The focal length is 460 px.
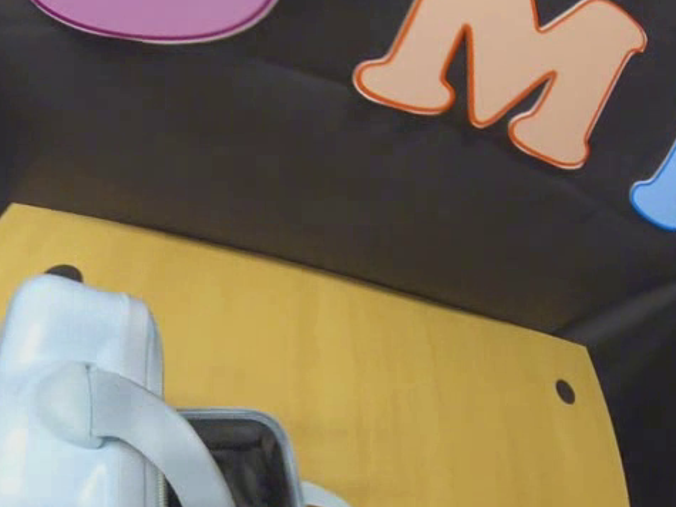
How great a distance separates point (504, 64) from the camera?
44.4cm

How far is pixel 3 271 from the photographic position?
0.46m

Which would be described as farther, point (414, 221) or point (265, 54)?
point (414, 221)

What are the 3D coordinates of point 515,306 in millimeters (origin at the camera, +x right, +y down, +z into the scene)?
(311, 89, 745)

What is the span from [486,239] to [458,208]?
78 millimetres

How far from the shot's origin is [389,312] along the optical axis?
68.3cm

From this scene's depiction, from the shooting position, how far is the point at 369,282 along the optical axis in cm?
71.2

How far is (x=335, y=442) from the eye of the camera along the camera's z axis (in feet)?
1.54

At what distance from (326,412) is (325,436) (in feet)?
0.12

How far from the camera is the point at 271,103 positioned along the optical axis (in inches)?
18.49

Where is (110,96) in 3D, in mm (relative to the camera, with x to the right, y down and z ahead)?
(-235, -211, 436)

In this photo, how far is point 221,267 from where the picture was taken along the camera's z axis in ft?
2.02

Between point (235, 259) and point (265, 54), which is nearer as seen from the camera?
point (265, 54)

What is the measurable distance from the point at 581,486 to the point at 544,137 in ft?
1.92

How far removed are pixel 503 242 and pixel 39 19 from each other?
0.66m

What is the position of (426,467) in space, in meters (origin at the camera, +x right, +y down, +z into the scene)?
(0.120, 0.286, 0.493)

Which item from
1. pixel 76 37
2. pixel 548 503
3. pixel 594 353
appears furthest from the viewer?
pixel 594 353

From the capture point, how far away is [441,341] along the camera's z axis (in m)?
0.69

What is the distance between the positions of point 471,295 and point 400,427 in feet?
0.96

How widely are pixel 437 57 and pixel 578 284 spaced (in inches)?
19.00

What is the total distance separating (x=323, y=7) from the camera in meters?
0.40

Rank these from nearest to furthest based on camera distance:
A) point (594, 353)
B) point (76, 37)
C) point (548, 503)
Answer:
point (76, 37)
point (548, 503)
point (594, 353)
